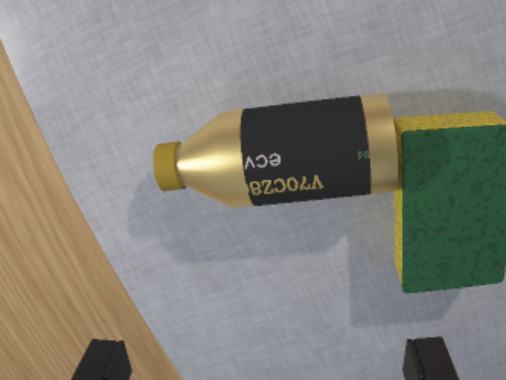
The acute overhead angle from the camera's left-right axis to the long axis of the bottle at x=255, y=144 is 9 deg.
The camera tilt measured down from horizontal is 67 deg.
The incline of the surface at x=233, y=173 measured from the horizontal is 2 deg.
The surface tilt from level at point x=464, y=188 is 0 deg.
